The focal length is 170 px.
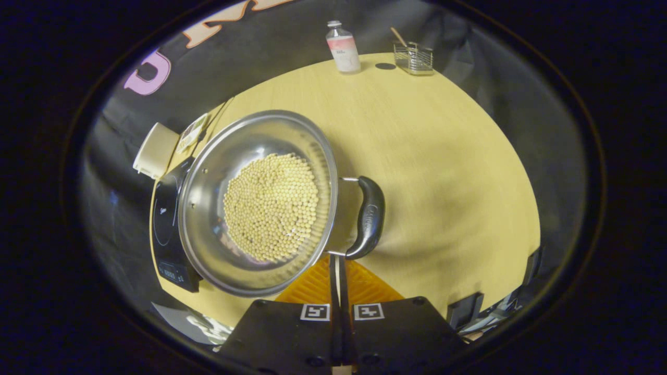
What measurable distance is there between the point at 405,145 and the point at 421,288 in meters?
0.223

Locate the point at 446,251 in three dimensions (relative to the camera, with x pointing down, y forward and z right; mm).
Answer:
(83, 160, 139)

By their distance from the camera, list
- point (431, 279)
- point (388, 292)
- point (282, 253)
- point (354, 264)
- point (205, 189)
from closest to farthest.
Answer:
point (388, 292) < point (354, 264) < point (431, 279) < point (282, 253) < point (205, 189)

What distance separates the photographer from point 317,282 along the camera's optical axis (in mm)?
99

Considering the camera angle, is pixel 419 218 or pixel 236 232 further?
pixel 236 232

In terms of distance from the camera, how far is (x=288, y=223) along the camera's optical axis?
21.6cm

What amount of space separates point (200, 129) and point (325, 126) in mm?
457

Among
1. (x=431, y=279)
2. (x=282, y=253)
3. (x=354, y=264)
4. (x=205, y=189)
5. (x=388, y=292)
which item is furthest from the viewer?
(x=205, y=189)

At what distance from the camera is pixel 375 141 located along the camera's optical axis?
0.232 m

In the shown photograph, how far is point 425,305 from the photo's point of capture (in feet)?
0.184

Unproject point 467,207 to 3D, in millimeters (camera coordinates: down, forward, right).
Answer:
(24, 169, 177)

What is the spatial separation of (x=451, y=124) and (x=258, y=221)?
0.363 metres

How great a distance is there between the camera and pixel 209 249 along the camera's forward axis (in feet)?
0.657

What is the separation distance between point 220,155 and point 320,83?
0.290 metres

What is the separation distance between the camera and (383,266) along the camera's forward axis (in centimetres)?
17.4

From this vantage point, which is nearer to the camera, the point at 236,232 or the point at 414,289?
the point at 414,289

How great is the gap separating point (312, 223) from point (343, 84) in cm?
33.7

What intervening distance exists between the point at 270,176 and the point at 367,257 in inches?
7.47

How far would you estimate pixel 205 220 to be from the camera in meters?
0.227

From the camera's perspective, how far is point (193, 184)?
0.720ft

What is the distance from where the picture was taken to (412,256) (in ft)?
0.555

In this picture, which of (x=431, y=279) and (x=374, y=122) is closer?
(x=431, y=279)

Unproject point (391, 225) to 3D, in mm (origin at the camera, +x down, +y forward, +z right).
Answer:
(47, 189, 69)
